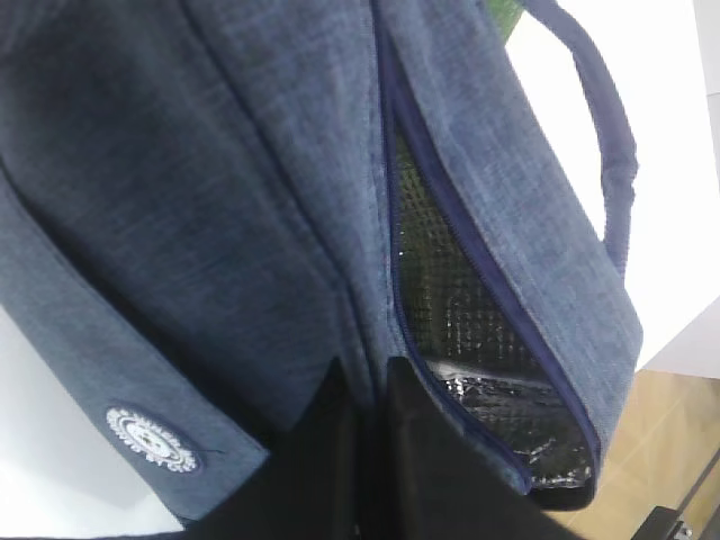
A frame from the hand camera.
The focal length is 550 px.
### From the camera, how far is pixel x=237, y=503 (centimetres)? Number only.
6.8

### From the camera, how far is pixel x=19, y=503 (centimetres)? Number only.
21.8

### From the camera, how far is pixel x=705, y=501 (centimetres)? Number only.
206.8

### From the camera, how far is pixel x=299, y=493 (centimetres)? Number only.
7.0

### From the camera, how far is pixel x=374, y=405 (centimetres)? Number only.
9.7

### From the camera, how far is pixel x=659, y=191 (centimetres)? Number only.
59.3

